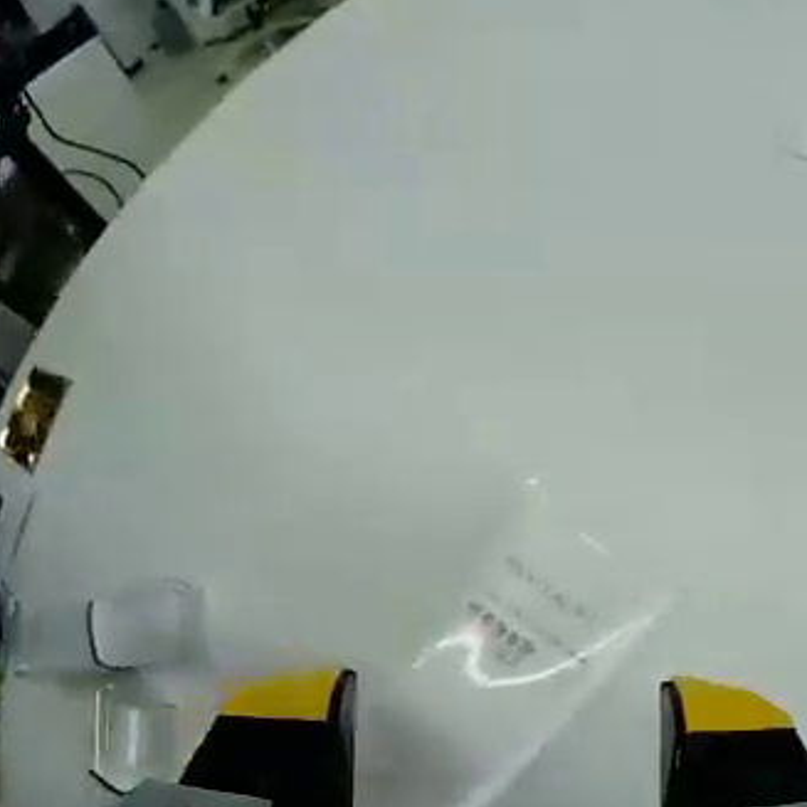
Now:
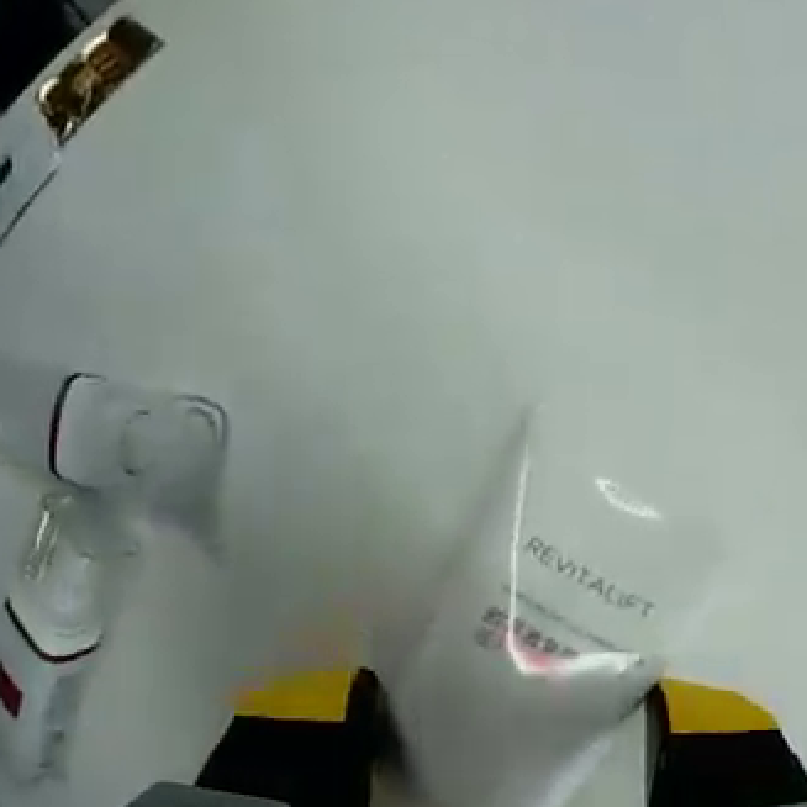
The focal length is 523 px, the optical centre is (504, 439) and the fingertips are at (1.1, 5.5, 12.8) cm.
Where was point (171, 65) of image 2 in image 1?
[92, 385]
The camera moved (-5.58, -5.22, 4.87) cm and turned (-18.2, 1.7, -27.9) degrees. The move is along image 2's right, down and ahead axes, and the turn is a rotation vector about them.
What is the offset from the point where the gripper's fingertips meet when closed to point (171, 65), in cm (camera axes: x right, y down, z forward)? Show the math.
Match in image 1: (92, 385)
Lens distortion: too large to triangulate
Depth by eye ≈ 13.8 cm
Right of the camera ≈ -13.6 cm
Down from the camera ≈ -15.3 cm
From the fingertips = (right, down, depth) − fingertips = (-13.6, -15.3, 13.8) − (1.1, 5.5, 12.8) = (-14.7, -20.8, 1.0) cm
Between the fingers? no
